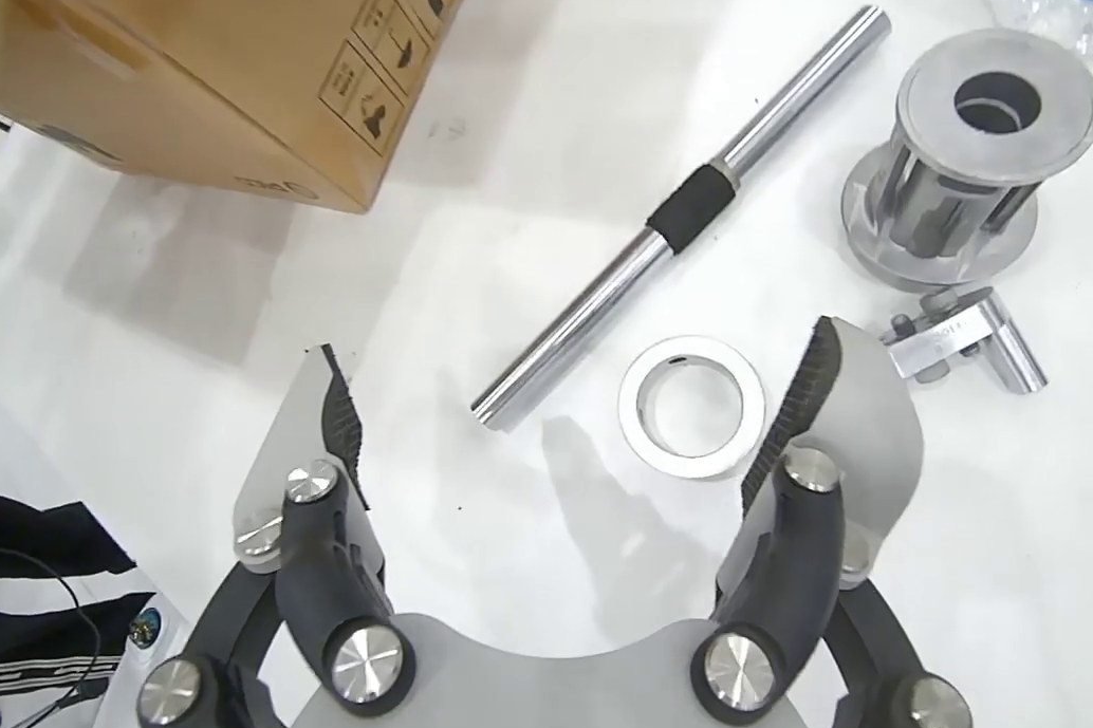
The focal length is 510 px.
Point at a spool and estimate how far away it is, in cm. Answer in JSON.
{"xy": [999, 110], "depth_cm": 12.2}
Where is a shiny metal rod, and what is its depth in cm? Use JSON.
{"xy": [520, 385], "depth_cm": 19.4}
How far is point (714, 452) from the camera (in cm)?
17.5
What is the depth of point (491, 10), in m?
0.28
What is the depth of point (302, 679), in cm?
19.6
